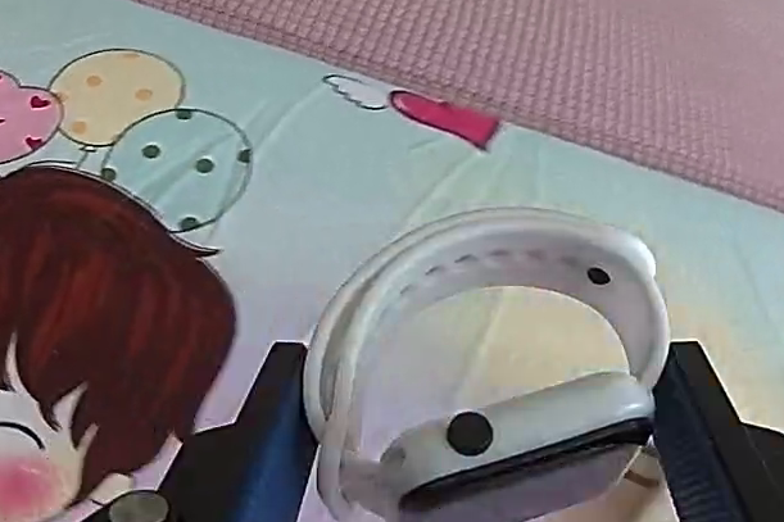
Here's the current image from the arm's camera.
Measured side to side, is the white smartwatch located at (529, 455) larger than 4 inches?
no
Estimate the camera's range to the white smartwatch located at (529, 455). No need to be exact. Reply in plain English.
From the viewpoint of this photo, the white smartwatch located at (529, 455) is 9 centimeters away.
